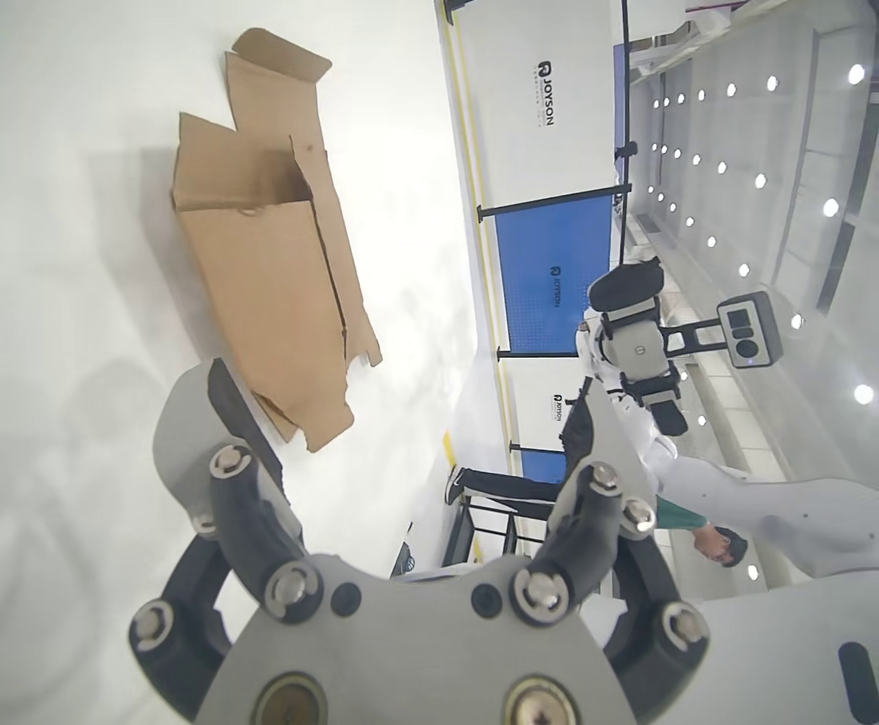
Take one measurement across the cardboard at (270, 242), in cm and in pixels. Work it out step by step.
True span ≈ 21.6 cm
Edge pixels: (236, 42), (303, 431)
Apparent span = √((303 − 236)² + (431 − 42)²) = 395 px
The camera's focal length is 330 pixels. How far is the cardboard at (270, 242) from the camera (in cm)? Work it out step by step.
Depth = focal length × true span / apparent span = 330 × 21.6 / 395 = 18.0 cm
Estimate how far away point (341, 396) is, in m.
0.219
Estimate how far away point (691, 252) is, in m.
5.790
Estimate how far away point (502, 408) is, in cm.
376.4
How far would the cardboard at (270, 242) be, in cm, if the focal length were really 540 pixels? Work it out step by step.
Depth = focal length × true span / apparent span = 540 × 21.6 / 395 = 29.5 cm
